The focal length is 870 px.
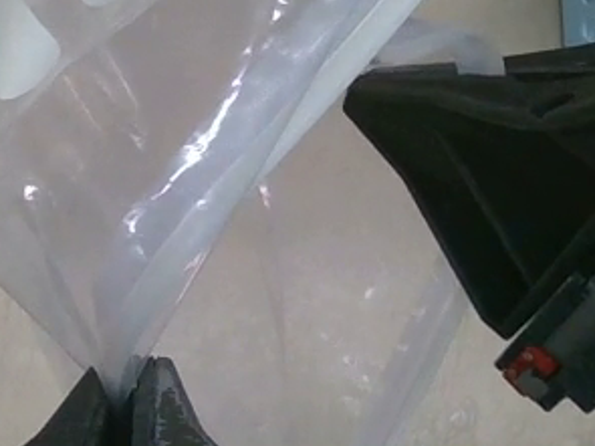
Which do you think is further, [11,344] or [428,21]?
[428,21]

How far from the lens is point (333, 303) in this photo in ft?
1.312

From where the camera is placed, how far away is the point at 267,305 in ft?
1.275

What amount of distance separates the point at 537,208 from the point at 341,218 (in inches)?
7.44

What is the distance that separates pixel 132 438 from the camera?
111 mm

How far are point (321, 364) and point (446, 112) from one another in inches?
8.28

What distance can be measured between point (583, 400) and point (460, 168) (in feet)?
0.200

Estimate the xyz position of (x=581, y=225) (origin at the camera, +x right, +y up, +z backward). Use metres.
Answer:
(0.060, 0.000, -0.194)

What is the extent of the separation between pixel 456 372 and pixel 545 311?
0.235m

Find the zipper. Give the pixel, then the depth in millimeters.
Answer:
(362, 37), 140 millimeters

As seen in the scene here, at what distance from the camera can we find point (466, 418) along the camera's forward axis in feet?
1.406

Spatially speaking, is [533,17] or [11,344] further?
[533,17]

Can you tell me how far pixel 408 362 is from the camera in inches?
16.43

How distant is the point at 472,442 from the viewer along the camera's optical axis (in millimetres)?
432

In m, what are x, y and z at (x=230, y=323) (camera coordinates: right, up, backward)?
(-0.031, -0.045, -0.384)

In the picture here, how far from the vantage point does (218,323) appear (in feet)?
1.254

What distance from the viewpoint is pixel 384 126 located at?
239 millimetres
